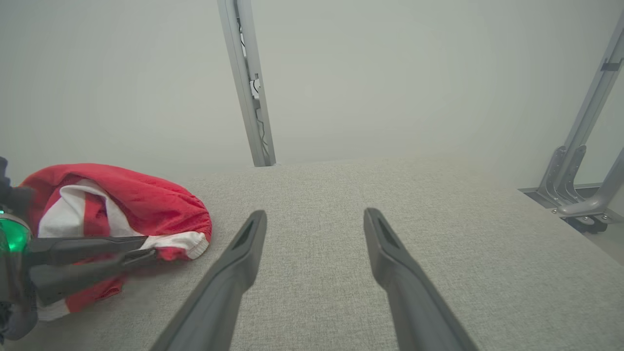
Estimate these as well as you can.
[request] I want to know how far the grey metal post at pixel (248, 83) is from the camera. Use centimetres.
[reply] 64.1 centimetres.
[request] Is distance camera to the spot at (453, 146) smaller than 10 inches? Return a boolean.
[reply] False
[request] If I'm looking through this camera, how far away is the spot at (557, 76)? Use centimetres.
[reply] 63.5 centimetres.
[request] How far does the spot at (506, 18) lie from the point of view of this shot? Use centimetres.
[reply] 56.9 centimetres.
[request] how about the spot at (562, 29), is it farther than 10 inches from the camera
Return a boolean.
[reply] True
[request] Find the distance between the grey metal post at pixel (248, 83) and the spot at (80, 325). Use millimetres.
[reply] 610 millimetres.
